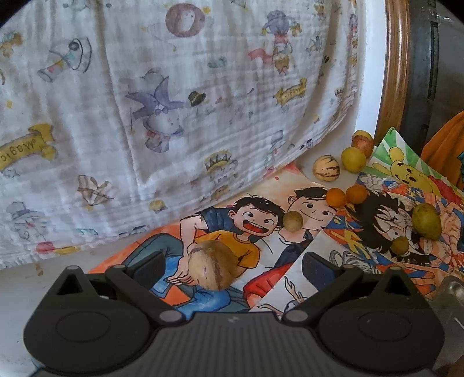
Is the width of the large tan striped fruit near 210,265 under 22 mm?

Nope

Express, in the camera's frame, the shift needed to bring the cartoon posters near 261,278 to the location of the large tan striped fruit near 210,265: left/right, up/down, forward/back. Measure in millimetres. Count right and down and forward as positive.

-50, -24, -29

